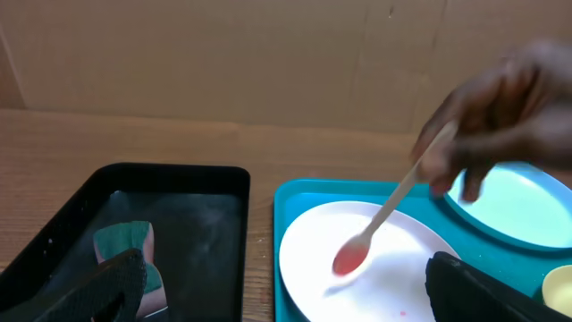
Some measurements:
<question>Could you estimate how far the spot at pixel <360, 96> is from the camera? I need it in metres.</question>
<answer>Around 0.603 m.</answer>
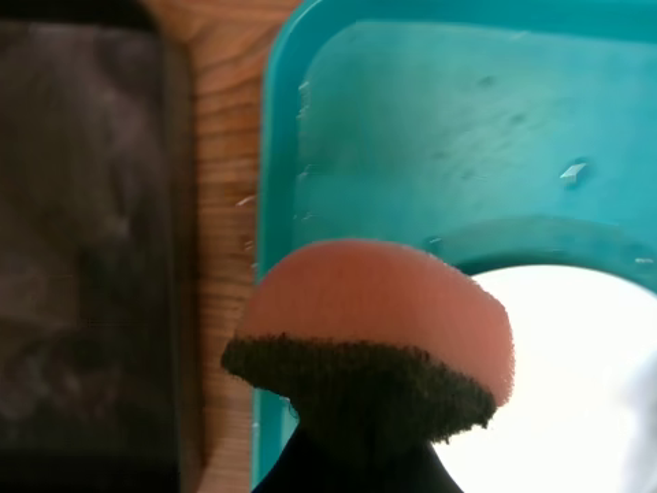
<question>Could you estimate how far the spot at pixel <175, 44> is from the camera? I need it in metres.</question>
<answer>Around 0.209 m.</answer>
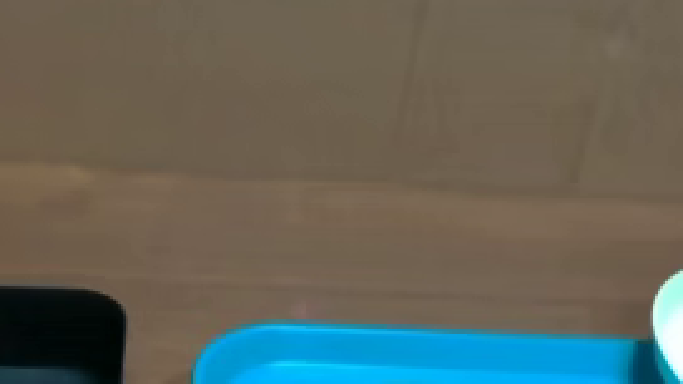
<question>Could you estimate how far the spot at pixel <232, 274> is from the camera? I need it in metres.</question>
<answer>Around 0.483 m.</answer>
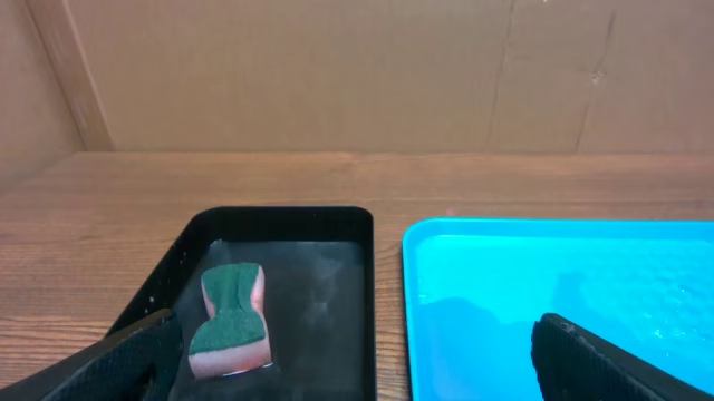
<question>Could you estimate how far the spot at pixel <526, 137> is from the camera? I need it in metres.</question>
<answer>Around 0.594 m.</answer>
